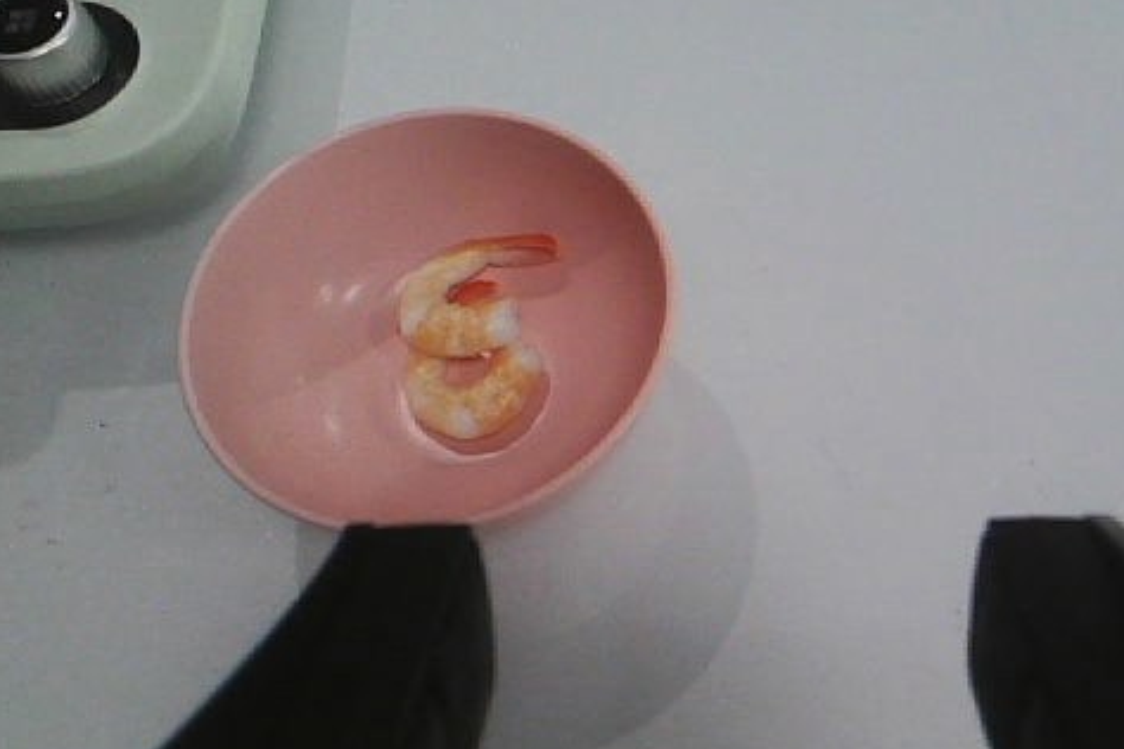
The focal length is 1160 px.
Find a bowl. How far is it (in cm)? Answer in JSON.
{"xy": [292, 349], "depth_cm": 34.8}
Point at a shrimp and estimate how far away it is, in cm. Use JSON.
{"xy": [456, 318], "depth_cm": 35.6}
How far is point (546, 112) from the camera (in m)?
0.430
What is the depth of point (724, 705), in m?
0.326
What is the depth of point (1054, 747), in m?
0.093
